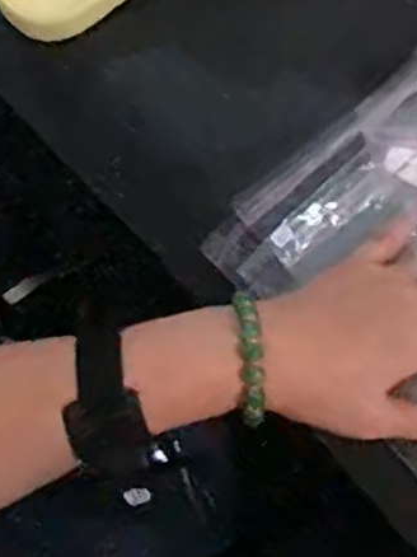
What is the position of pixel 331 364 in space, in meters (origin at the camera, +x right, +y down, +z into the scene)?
(0.062, 0.043, 0.403)

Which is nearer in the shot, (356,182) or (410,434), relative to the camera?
(410,434)

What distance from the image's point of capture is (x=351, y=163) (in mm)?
477

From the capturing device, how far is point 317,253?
0.462 m

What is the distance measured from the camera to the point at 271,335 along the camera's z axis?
1.311 feet

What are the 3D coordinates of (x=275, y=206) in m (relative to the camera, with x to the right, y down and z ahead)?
(0.040, -0.042, 0.478)

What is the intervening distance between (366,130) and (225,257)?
0.114 m

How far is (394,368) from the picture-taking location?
16.04 inches

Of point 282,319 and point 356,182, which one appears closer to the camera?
point 282,319

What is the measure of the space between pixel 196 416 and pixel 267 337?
0.052 m

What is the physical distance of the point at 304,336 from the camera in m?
0.407

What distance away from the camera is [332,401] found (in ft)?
1.305

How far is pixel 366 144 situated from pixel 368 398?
6.36 inches

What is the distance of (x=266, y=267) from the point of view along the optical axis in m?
0.463

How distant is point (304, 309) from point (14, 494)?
0.172 meters

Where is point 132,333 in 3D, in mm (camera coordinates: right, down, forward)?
(-37, 27, 409)

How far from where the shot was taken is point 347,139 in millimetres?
485

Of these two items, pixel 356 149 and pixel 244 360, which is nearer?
pixel 244 360

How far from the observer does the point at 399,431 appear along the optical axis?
399mm

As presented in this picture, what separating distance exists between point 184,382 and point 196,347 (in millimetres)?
18

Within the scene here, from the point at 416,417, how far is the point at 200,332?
11.6 cm
